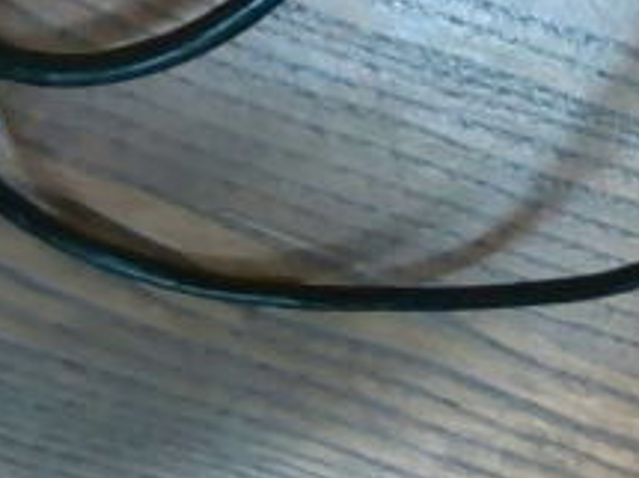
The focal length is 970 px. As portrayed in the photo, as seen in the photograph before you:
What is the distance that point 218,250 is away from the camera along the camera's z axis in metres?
0.186

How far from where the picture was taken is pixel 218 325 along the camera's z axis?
0.624ft

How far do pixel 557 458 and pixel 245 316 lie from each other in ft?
0.242

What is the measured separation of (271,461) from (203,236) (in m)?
0.047

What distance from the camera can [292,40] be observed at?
17.9 centimetres

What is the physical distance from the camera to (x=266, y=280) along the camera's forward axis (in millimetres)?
189

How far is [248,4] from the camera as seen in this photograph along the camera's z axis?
16.6cm

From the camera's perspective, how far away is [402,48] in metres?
0.181

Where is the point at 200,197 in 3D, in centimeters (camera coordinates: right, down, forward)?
(-2.0, -0.7, 18.4)

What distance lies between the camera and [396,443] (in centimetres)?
19.9

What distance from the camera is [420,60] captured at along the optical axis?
18.2 cm

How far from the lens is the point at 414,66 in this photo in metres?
0.182

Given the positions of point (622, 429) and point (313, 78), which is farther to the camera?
point (622, 429)

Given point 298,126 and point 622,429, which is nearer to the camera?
point 298,126

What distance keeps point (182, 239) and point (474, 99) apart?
5.9 cm

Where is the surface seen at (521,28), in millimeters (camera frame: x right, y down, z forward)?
(38, -40, 182)

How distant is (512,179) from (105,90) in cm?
7.3

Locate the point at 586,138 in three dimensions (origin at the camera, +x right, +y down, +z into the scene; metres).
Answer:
(0.053, -0.020, 0.188)

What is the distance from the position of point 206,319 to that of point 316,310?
0.020 metres

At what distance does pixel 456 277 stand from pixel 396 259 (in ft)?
0.041
